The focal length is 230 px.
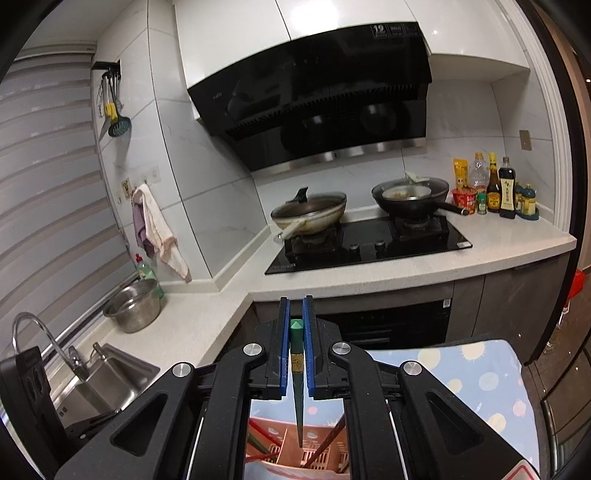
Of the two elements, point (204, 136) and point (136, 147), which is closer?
point (136, 147)

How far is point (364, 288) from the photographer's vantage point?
2.117 feet

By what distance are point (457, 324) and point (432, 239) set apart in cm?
32.6

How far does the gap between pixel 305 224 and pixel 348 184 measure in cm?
43.1

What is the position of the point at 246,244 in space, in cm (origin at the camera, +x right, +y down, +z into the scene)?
(-23.5, -1.7, 106.0)

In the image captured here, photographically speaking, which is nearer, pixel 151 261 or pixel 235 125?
pixel 235 125

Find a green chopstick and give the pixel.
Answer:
(297, 366)

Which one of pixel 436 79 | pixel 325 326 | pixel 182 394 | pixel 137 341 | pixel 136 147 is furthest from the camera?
pixel 436 79

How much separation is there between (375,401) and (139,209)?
36.55 inches

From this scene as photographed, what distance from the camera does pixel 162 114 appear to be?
23.39 inches

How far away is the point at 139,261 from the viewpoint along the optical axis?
82.3 centimetres

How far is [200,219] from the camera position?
0.778 metres

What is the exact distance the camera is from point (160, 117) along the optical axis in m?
0.587

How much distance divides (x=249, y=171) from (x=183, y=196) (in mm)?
544

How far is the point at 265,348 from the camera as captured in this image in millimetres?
80

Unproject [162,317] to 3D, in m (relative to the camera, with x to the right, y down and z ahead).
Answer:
(-0.502, 0.258, 0.723)

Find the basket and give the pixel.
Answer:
(292, 451)

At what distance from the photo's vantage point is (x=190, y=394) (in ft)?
0.188

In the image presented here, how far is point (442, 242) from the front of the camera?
685mm
